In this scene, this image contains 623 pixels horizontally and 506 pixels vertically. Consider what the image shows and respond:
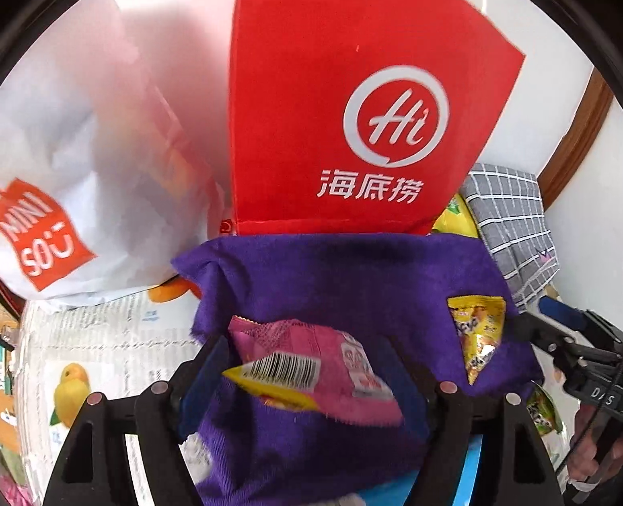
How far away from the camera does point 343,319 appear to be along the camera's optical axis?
8.31 inches

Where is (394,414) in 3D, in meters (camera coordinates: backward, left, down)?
(-0.113, -0.048, 0.090)

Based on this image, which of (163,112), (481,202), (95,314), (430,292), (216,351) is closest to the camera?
(216,351)

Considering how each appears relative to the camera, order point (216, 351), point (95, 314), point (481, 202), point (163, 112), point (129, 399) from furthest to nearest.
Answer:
point (481, 202) → point (95, 314) → point (163, 112) → point (216, 351) → point (129, 399)

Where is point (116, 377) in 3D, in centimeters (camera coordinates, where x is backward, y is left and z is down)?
(-13.6, 16.0, 9.9)

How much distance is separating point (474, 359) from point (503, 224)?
0.235 meters

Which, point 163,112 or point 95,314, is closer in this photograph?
point 163,112

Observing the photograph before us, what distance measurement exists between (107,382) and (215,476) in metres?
0.122

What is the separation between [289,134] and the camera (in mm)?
146

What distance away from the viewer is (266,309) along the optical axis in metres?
0.203

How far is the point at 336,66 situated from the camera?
0.112m

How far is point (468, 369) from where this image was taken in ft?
0.623

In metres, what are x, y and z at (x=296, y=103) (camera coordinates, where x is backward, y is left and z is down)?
(-0.129, 0.008, -0.090)

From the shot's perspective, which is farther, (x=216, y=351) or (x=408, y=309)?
(x=408, y=309)

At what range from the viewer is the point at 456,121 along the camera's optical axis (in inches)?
5.94

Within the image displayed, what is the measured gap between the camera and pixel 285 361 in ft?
0.371

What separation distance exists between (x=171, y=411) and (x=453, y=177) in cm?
26.3

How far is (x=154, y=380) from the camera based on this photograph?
0.146 meters

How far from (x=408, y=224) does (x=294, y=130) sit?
0.158m

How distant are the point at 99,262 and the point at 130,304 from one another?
0.237ft

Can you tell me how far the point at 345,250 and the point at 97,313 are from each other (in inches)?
9.97

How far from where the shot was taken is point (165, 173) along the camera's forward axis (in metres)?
0.140
